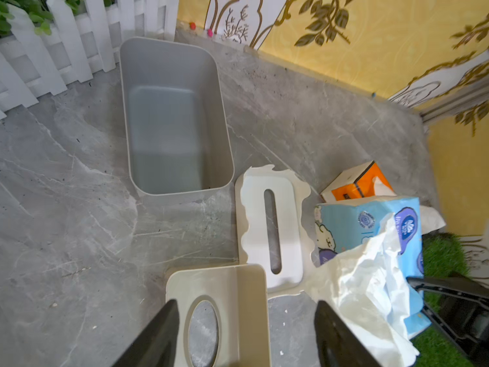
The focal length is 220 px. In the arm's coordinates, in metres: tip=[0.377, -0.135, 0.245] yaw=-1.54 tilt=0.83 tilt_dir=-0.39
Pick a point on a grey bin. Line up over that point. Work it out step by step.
Grey bin: pixel (175, 122)
Spot straight below the gripper: (175, 273)
Error right in the picture ≈ -0.015 m
Error up in the picture ≈ 0.217 m
Picture right, in the arm's axes = (cos(yaw), sin(yaw)) = (cos(-1.54), sin(-1.54)) = (0.031, -1.000)
Picture up, in the arm's axes = (-sin(yaw), cos(yaw)) = (1.000, 0.031)
Move = error right × picture right + error up × picture up = -0.015 × (0.031, -1.000) + 0.217 × (1.000, 0.031) = (0.217, 0.022) m
Goal = tip + move = (0.377, -0.135) + (0.217, 0.022) = (0.594, -0.113) m
Length of the move = √(0.217² + 0.022²) = 0.218 m
Already lined up (within 0.02 m)? 0.218 ≥ 0.02, so no
